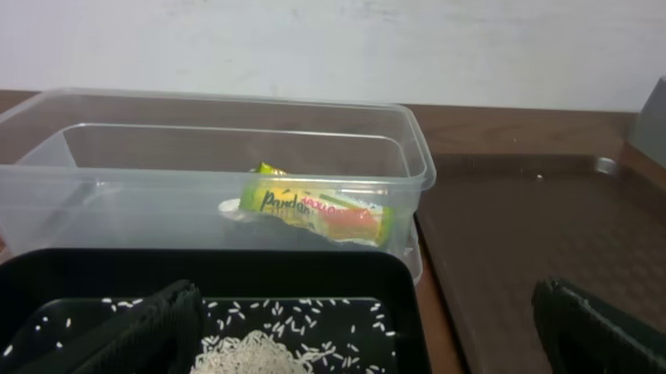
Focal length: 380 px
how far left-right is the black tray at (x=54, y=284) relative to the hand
8.4 in to the left.
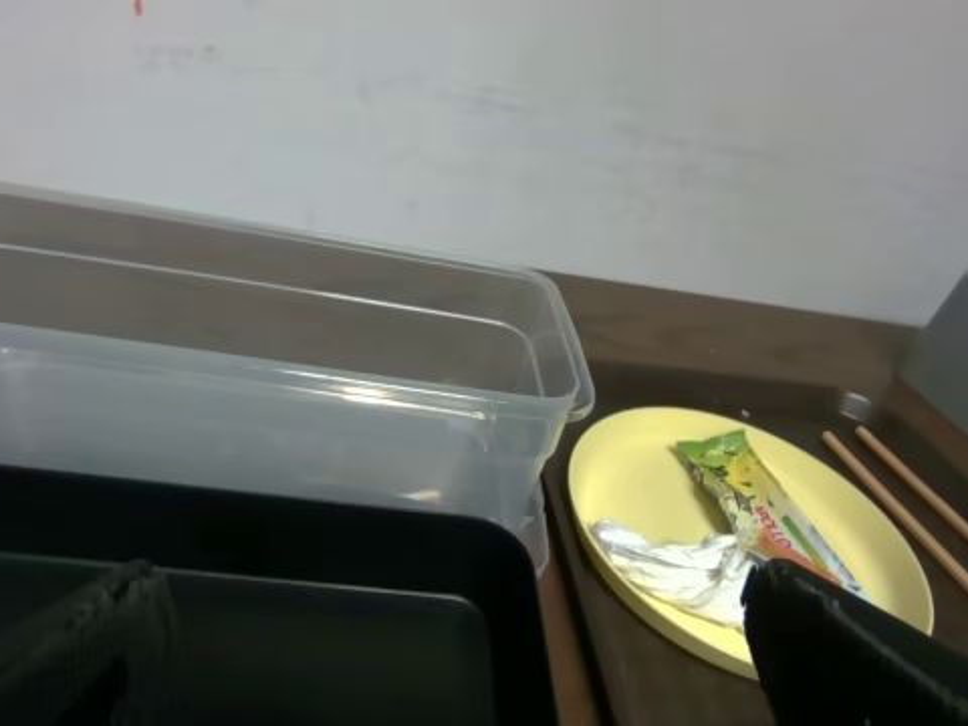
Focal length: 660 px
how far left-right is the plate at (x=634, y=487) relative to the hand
3.9 in to the right.
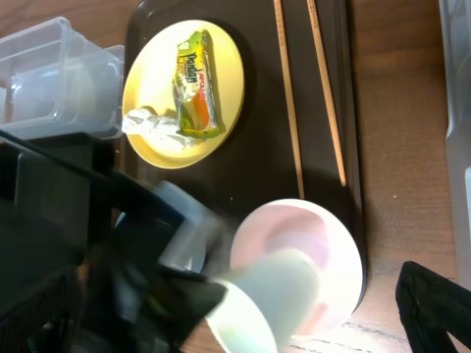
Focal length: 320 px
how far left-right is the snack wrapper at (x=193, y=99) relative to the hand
2.0 in to the left.
